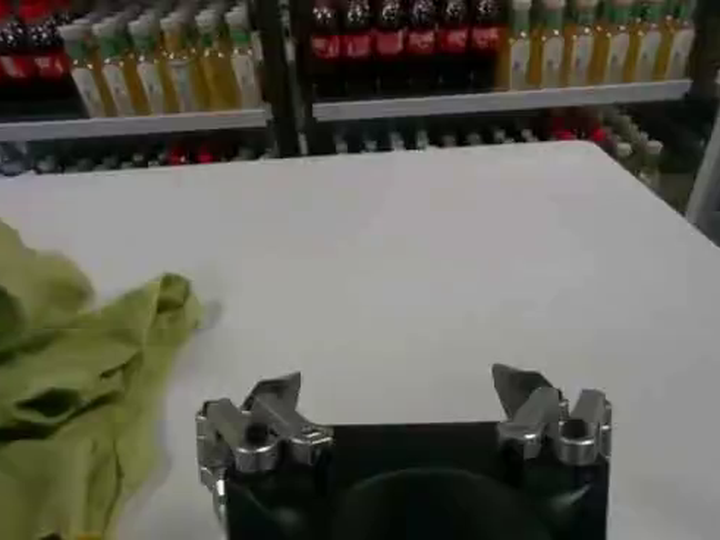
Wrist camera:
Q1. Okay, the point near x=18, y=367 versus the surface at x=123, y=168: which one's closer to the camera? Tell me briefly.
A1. Closer: the point near x=18, y=367

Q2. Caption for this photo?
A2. Crumpled green cloth on a white table

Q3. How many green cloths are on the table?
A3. There is one green cloth.

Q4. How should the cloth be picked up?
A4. Pinch a raised fold and lift gently

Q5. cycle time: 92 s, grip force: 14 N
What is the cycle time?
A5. 92 s

